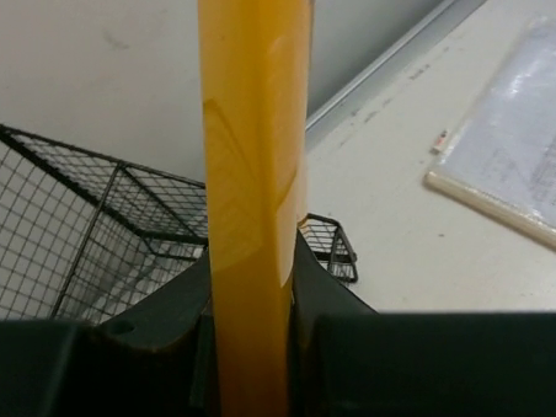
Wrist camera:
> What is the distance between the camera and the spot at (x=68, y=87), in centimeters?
39.4 centimeters
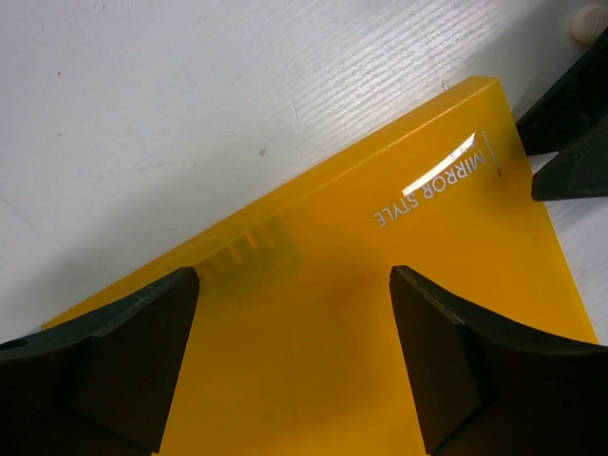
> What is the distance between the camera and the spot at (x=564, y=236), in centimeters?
17.7 centimeters
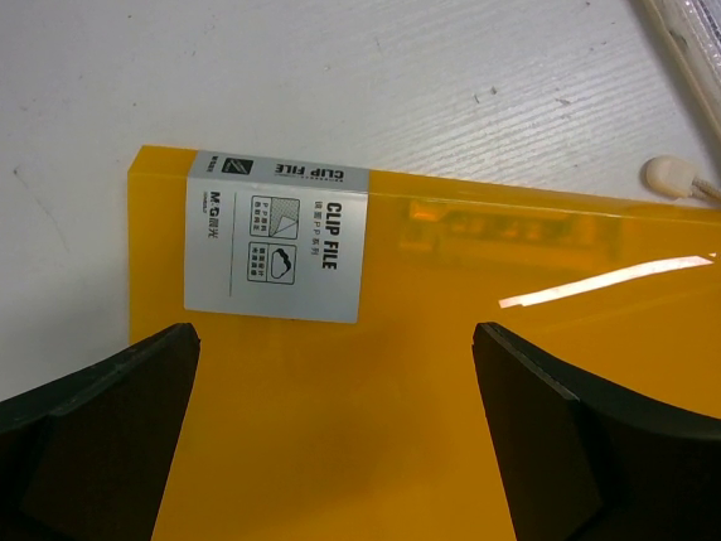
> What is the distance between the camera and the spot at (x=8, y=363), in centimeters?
20.7 centimeters
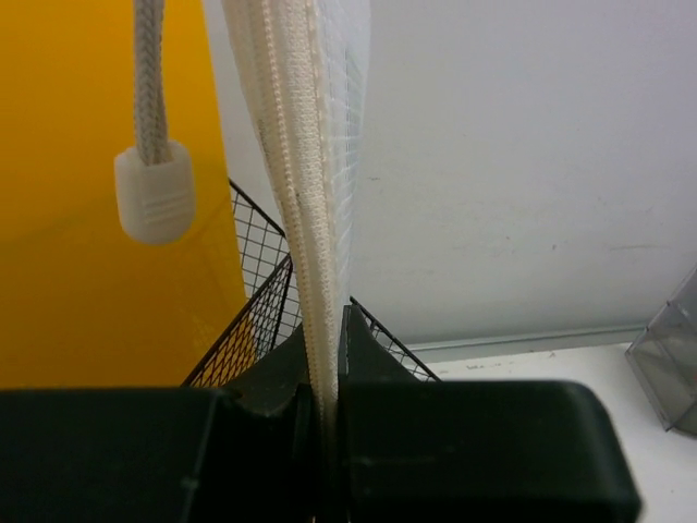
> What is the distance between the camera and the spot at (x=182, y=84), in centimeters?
23.2 centimeters
